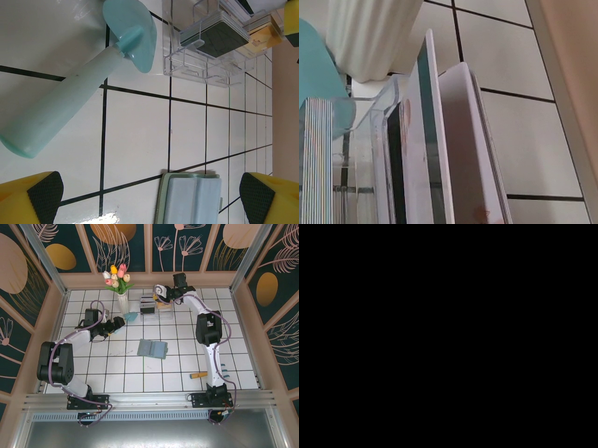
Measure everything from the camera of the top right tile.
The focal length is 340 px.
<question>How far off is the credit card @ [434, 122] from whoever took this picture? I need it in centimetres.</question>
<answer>I'd say 10.1 cm.</answer>
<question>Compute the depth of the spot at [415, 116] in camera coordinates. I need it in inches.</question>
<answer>Close to 4.7 in.</answer>
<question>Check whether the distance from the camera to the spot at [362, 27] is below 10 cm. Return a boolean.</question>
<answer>False</answer>
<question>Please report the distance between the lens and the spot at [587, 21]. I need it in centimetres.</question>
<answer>Looks like 37.8 cm.</answer>
